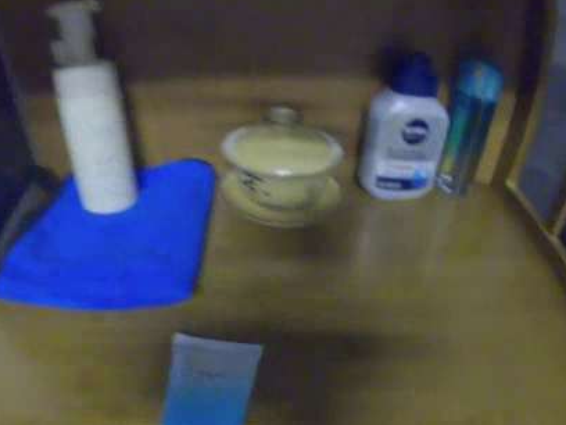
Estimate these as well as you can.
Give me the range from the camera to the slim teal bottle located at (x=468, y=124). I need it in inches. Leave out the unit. 13.3
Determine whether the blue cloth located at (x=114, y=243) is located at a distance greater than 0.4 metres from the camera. No.
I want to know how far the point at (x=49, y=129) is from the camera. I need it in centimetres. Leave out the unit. 32.4
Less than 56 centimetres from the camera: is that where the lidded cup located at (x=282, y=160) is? Yes.
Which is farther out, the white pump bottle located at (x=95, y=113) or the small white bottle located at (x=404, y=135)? small white bottle
